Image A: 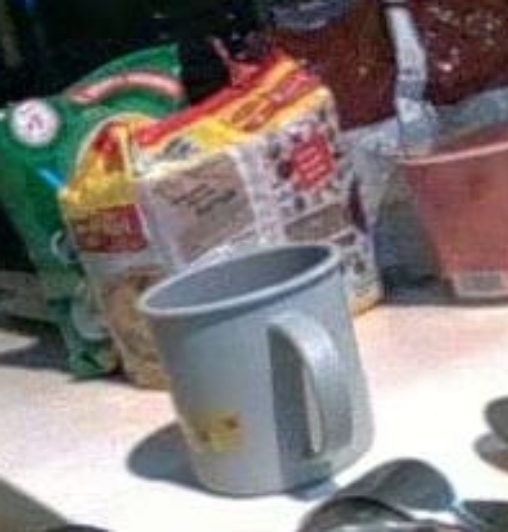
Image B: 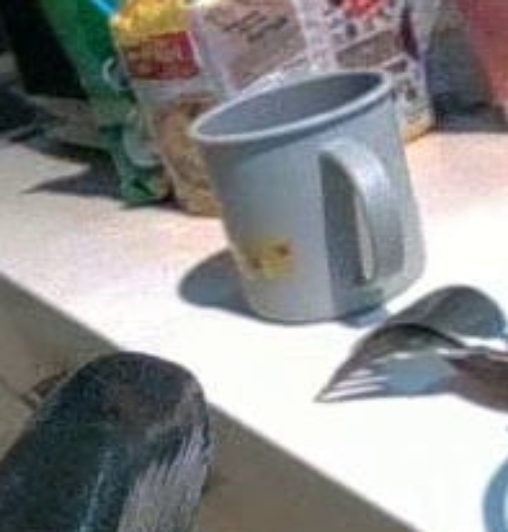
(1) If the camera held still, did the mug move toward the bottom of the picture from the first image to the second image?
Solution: no
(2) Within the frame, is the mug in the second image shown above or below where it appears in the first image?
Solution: above
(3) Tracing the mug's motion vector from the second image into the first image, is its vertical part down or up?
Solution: down
